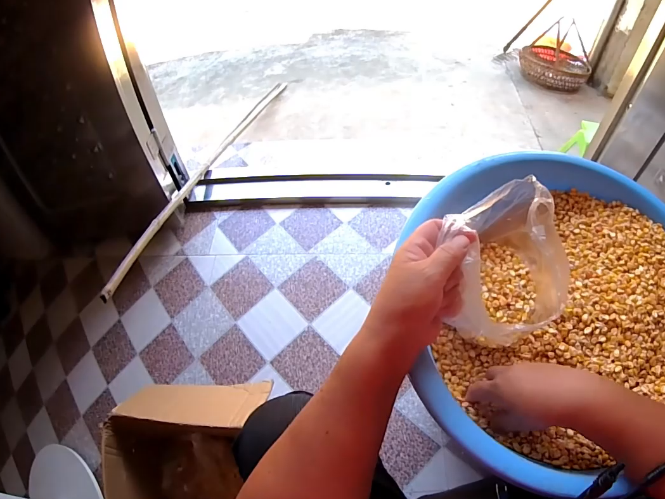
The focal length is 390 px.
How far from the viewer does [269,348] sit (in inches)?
35.34

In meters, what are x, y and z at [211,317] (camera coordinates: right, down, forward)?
(-0.321, 0.165, 0.959)

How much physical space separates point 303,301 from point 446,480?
1.746 feet

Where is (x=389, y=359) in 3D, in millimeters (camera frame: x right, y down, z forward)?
(45, 90, 308)

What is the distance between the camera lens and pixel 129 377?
2.858 ft

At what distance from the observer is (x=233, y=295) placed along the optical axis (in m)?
0.997

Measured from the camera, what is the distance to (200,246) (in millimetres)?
1091

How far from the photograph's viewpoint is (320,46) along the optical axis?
216.2 centimetres

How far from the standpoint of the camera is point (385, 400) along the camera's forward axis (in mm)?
319

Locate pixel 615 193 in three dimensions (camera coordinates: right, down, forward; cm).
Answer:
(40.2, -9.0, 45.1)

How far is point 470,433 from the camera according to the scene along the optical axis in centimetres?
30.3

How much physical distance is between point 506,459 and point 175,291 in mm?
943

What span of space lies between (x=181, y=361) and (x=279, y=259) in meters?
0.372

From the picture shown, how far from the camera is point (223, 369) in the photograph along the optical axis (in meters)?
0.880

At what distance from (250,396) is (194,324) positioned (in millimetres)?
392

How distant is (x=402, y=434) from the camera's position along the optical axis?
755mm

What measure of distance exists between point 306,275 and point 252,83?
141.8 cm

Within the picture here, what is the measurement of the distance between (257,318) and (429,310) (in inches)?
27.89
